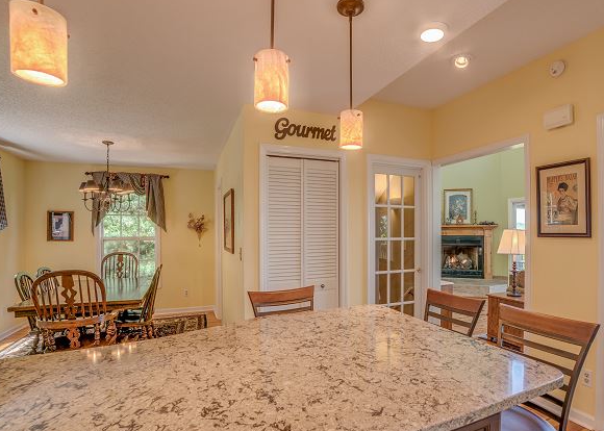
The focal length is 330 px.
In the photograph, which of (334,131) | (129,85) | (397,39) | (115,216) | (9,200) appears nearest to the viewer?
(397,39)

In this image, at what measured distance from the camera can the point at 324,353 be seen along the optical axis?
114 centimetres

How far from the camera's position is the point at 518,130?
2615mm

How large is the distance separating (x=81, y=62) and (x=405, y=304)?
11.2 feet

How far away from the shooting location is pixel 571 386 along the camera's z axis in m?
1.12

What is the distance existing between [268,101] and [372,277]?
2.40 m

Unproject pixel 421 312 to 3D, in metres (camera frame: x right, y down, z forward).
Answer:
(1.25, 1.02, 3.44)

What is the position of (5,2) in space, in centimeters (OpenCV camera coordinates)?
(-137, -99, 150)

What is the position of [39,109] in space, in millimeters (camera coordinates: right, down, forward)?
(-2304, -929, 2853)

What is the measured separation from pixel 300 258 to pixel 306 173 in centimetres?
77

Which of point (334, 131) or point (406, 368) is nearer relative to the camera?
point (406, 368)

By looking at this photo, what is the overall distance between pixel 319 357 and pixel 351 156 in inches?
89.3

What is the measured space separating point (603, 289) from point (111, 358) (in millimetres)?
2711

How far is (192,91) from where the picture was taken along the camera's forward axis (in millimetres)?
2509

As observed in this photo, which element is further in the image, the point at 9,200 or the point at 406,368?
the point at 9,200

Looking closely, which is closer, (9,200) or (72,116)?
(72,116)

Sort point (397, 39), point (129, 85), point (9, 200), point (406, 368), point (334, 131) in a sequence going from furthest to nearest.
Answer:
point (9, 200) → point (334, 131) → point (129, 85) → point (397, 39) → point (406, 368)

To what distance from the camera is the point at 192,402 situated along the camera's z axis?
32.6 inches

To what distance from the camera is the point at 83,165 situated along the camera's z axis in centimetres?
530

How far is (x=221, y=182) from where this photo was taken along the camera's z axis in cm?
463

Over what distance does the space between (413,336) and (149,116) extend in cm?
293

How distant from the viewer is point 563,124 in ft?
7.46

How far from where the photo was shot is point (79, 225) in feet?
17.3
